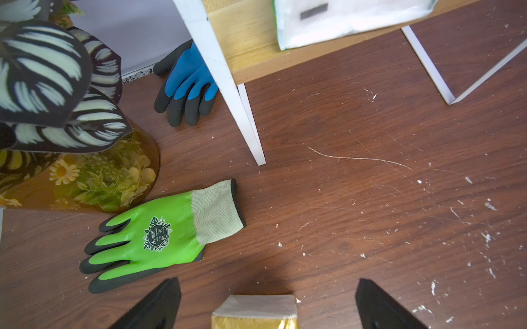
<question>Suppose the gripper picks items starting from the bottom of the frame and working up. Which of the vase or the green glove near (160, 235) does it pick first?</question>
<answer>The green glove</answer>
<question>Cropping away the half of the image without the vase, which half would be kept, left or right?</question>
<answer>Left</answer>
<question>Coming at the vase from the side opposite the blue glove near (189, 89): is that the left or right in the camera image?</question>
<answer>Left</answer>
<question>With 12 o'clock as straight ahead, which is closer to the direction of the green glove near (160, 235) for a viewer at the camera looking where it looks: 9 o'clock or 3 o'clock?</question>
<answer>9 o'clock</answer>
